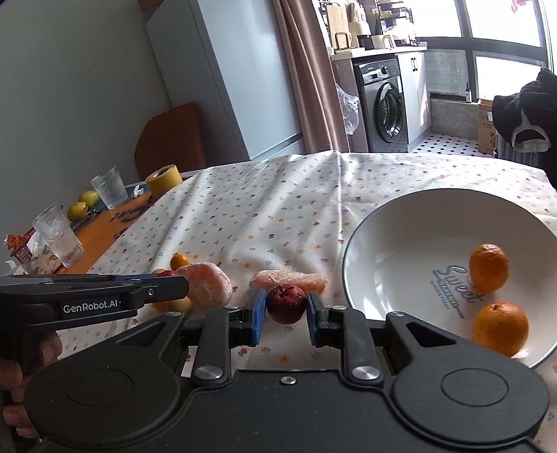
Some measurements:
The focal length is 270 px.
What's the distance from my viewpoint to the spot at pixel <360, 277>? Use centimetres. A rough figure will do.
20 centimetres
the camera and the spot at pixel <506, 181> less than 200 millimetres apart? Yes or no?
no
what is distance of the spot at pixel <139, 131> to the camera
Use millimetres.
1199 millimetres
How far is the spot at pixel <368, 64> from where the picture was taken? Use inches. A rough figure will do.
54 inches
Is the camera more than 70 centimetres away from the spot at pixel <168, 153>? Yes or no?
yes
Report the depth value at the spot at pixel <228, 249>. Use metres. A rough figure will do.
0.32 metres
